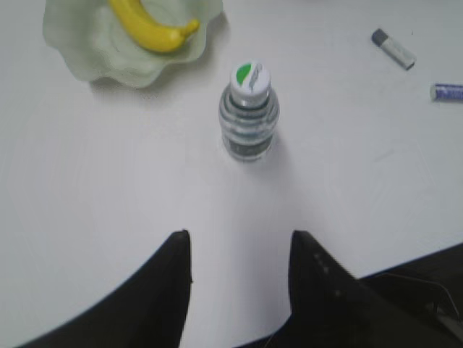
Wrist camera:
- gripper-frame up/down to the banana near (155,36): up 5.7 cm
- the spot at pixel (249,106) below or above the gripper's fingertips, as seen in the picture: above
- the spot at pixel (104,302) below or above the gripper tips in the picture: below
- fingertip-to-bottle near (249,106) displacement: right 1.1 cm, up 0.9 cm and forward 18.9 cm
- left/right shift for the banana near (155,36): left 9.8 cm
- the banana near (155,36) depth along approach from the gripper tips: 36.1 cm
